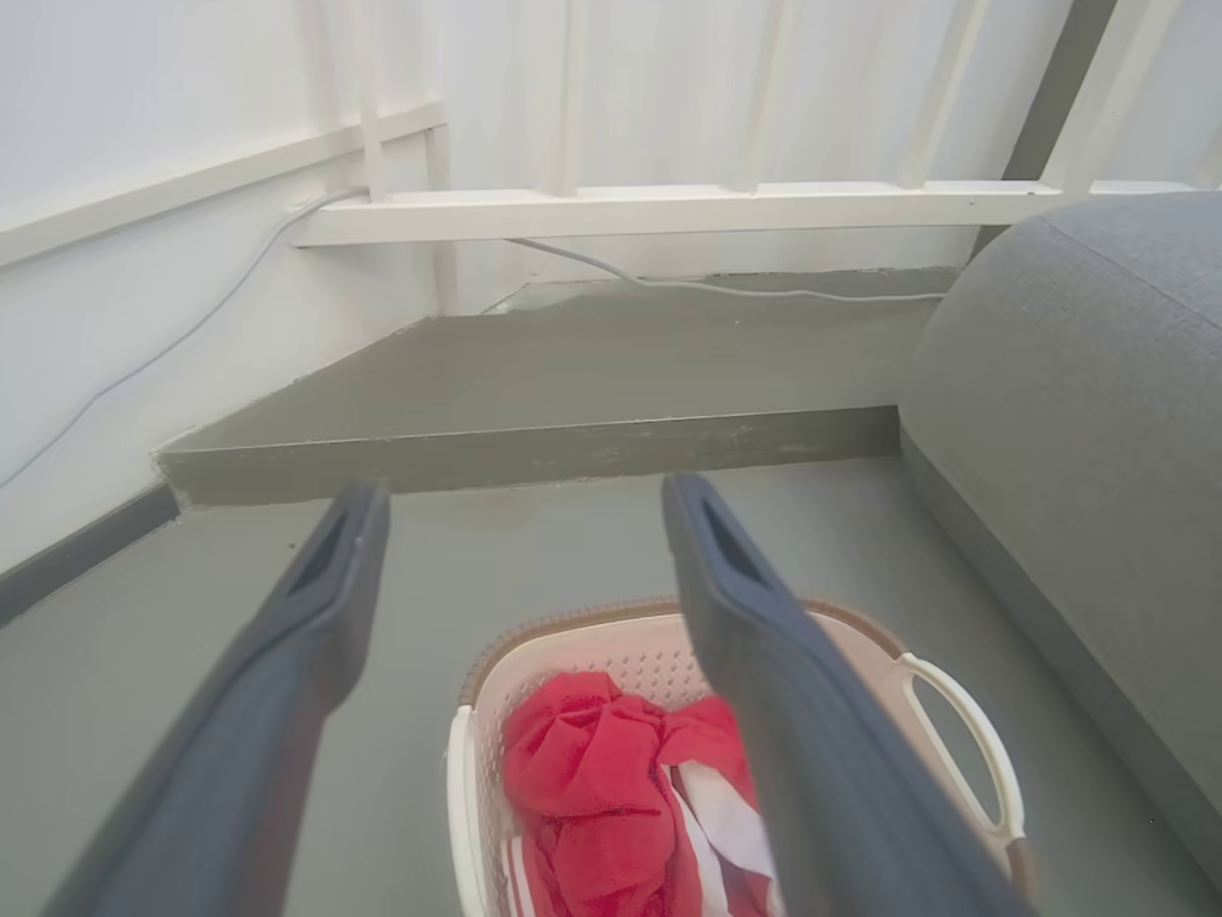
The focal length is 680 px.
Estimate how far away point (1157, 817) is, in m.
0.505
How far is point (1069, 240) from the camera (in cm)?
53.1
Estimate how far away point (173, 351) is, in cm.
67.3
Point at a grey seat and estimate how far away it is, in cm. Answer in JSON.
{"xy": [1169, 398], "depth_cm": 43.5}
